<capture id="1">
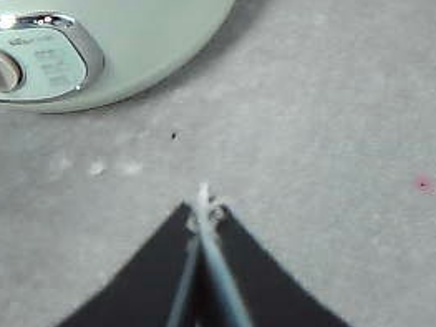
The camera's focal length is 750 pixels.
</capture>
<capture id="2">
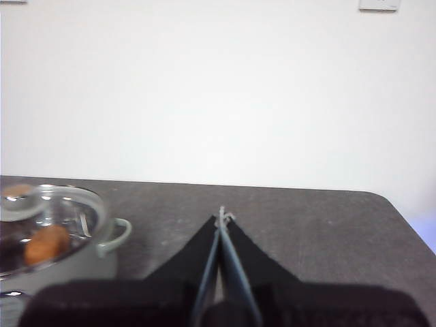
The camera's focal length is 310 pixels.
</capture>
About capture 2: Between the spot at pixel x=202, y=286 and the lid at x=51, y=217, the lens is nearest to the spot at pixel x=202, y=286.
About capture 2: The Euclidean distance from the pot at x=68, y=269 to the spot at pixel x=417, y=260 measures 0.625 m.
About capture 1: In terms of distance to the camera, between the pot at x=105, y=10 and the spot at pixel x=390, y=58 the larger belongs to the spot at pixel x=390, y=58.
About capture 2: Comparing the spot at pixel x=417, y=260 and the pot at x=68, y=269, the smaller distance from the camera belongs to the pot at x=68, y=269.
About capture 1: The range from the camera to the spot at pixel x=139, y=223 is 0.463 m.
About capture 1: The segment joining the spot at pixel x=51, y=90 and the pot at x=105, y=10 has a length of 0.066 m.
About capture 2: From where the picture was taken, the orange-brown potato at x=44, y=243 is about 0.473 m away.
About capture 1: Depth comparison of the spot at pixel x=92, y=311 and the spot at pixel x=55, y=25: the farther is the spot at pixel x=55, y=25.
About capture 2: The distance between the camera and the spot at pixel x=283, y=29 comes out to 0.719 m.
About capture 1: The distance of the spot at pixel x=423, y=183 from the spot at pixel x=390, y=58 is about 0.091 m.
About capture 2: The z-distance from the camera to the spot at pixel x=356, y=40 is 0.716 m.
